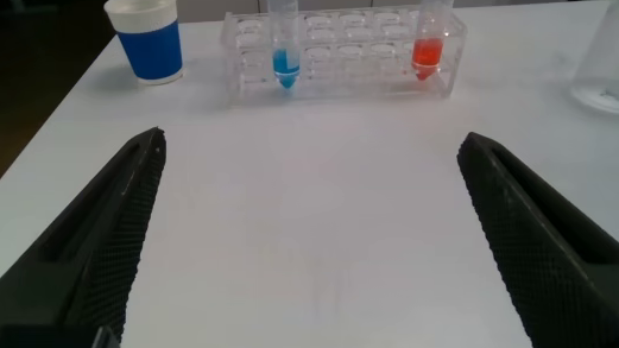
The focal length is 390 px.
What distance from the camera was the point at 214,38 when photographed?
0.536 m

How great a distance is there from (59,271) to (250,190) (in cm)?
24.8

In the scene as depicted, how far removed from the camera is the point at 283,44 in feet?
1.241

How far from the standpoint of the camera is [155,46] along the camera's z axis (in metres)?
0.408

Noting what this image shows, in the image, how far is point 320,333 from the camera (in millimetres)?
235

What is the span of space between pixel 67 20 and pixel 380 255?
3046 mm

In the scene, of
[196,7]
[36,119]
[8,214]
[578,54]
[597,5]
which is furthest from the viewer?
[36,119]

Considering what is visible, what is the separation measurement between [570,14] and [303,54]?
43.1cm

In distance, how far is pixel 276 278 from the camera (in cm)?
26.0

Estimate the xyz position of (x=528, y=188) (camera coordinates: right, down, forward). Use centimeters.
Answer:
(5.2, 0.3, 9.6)

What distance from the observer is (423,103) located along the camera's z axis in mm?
410

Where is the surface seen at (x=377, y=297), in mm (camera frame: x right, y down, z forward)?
(42, 78, 252)

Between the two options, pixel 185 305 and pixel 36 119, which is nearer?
pixel 185 305

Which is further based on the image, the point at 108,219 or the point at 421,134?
the point at 421,134

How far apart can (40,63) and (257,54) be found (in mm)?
2335

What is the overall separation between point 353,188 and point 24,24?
315.9cm

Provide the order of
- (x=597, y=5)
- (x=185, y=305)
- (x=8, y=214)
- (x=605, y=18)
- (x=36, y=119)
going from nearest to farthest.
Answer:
(x=185, y=305), (x=8, y=214), (x=605, y=18), (x=597, y=5), (x=36, y=119)

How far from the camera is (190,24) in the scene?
569 mm

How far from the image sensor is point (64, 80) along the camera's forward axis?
1957mm

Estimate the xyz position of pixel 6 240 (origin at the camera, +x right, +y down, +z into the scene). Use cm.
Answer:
(-23.5, 5.2, 27.8)

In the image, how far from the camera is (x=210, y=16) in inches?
48.64

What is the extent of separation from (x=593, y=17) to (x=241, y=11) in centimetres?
103.5

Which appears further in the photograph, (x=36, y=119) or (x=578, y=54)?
(x=36, y=119)
